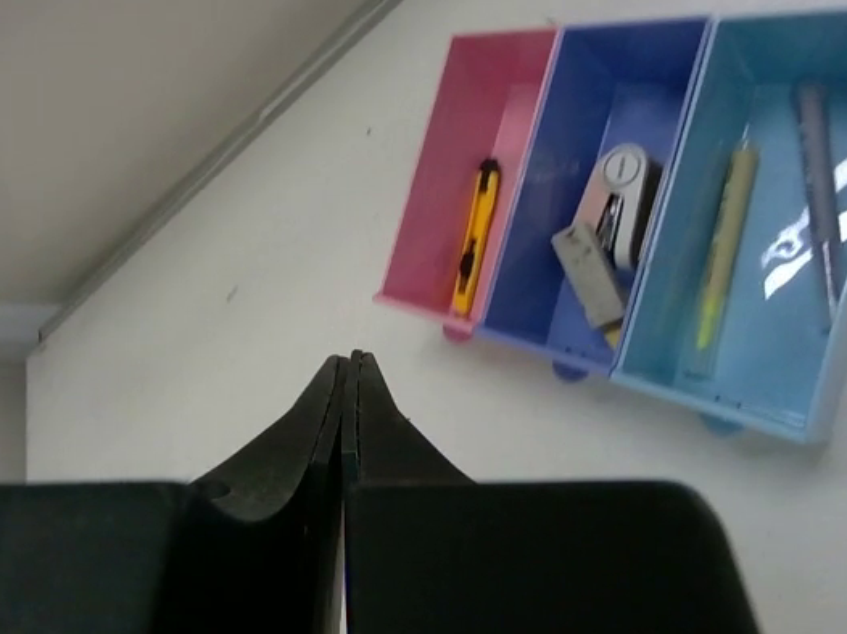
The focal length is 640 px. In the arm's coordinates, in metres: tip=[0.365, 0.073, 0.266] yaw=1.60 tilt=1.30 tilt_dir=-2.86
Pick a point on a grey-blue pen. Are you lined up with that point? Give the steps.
Grey-blue pen: at (810, 95)
Spot straight below the gripper: (691, 433)
Error right in the image ≈ 0.083 m
Error up in the image ≈ 0.150 m
Image right, in the arm's axes = (cos(yaw), sin(yaw)) = (cos(1.60), sin(1.60)) = (-0.029, 1.000)
Image up, in the arm's axes = (-sin(yaw), cos(yaw)) = (-1.000, -0.029)
Move = error right × image right + error up × image up = 0.083 × (-0.029, 1.000) + 0.150 × (-1.000, -0.029) = (-0.152, 0.079) m
Target = tip + move = (0.365, 0.073) + (-0.152, 0.079) = (0.213, 0.152) m
Distance to move = √((-0.152)² + 0.079²) = 0.171 m
Lined up (within 0.02 m)? 0.171 ≥ 0.02, so no
